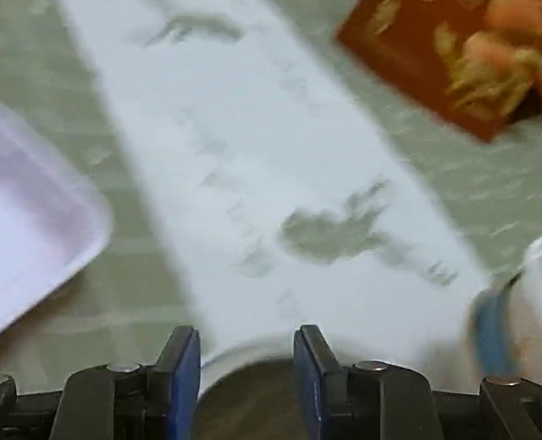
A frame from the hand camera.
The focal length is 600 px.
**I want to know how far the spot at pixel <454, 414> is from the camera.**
From the lens, the spot at pixel <454, 414> is about 9.5 cm away.

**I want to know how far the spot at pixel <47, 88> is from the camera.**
From the lens, the spot at pixel <47, 88> is about 38.4 cm away.

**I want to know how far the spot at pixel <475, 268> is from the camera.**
From the lens, the spot at pixel <475, 268> is about 49.8 cm away.

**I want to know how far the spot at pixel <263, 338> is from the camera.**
From the lens, the spot at pixel <263, 338> is about 32.0 cm away.

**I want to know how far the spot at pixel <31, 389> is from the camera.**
From the lens, the spot at pixel <31, 389> is about 23.4 cm away.

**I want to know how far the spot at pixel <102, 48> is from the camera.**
From the lens, the spot at pixel <102, 48> is about 46.1 cm away.

